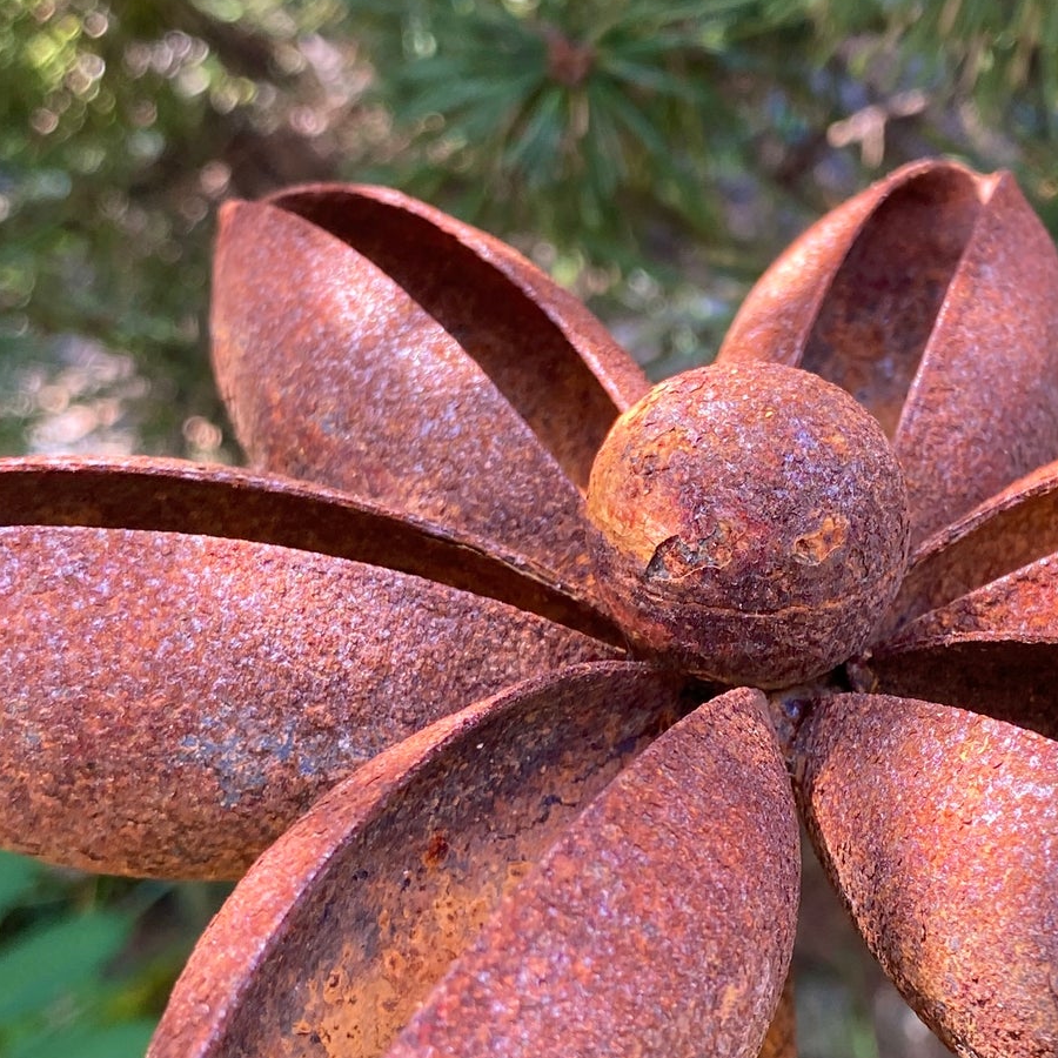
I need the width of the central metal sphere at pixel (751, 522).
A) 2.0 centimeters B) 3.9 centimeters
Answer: B) 3.9 centimeters
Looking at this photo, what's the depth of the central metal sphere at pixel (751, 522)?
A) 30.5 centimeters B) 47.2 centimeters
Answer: A) 30.5 centimeters
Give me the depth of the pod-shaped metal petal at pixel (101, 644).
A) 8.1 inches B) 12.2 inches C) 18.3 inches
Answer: B) 12.2 inches
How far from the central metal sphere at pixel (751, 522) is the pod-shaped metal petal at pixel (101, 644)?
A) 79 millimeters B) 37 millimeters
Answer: A) 79 millimeters
